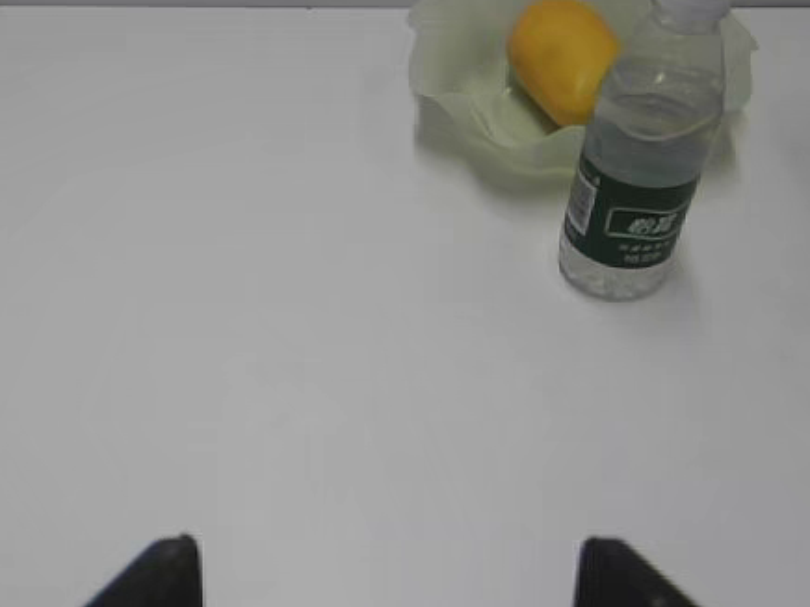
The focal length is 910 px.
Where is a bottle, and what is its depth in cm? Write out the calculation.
Position in the image: (658, 108)
Endpoints: (597, 102), (712, 140)
Size in pixels = √((712 − 597)² + (140 − 102)²) = 121 px
Real size ≈ 5.3 cm
Depth = focal length × real size ÷ size in pixels = 910 × 5.3 ÷ 121 = 39.9 cm
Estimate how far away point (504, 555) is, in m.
0.378
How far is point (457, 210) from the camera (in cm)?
52.7
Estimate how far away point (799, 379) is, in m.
0.443
